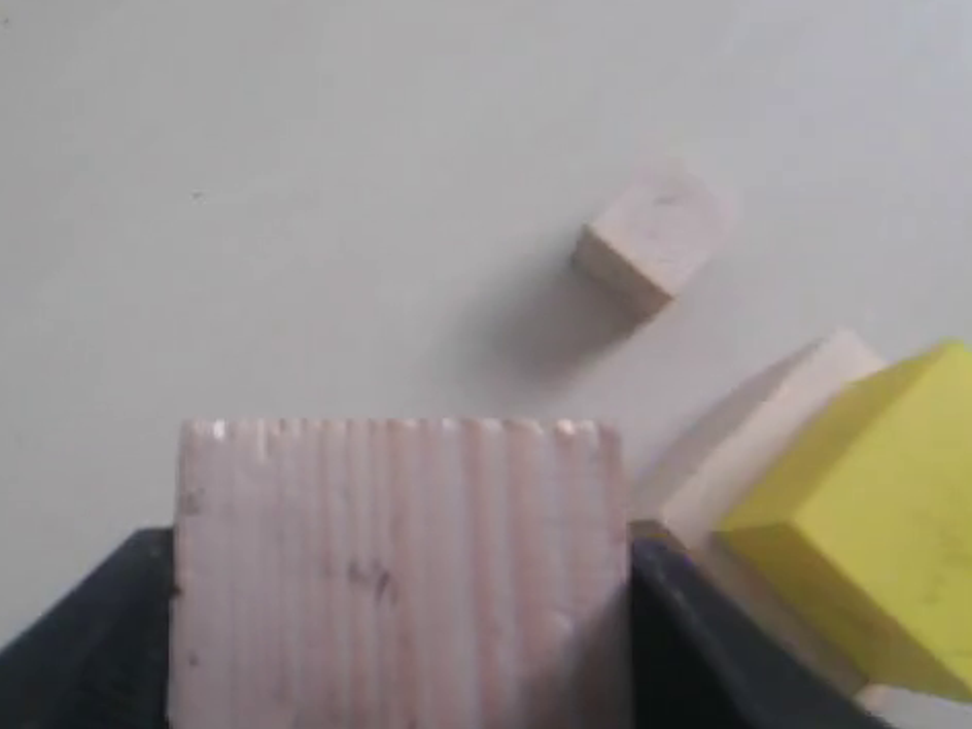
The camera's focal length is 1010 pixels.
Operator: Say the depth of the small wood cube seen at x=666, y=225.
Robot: 13.9 in
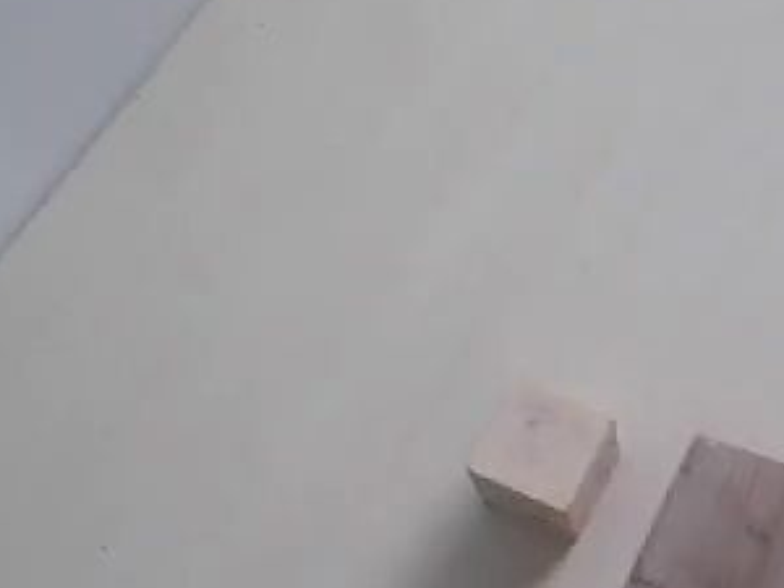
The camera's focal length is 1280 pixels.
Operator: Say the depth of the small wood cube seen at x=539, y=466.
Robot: 17.5 in
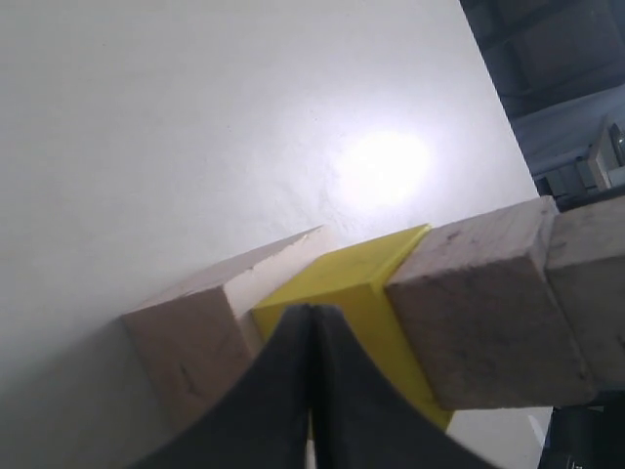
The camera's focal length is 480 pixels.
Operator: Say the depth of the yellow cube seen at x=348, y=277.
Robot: 7.0 in
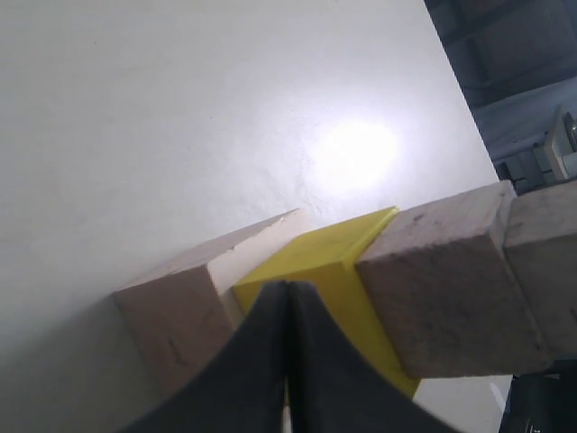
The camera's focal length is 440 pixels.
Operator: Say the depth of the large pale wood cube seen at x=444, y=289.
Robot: 5.8 in
